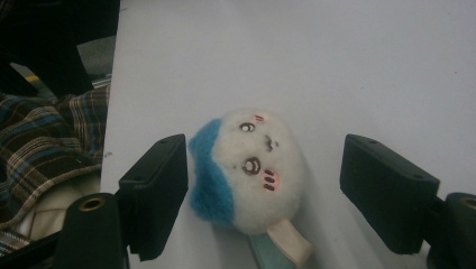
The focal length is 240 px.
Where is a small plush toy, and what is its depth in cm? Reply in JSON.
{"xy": [250, 170], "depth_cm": 10.5}
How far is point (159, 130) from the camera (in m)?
0.166
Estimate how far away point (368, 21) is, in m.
0.211
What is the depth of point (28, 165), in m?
0.215
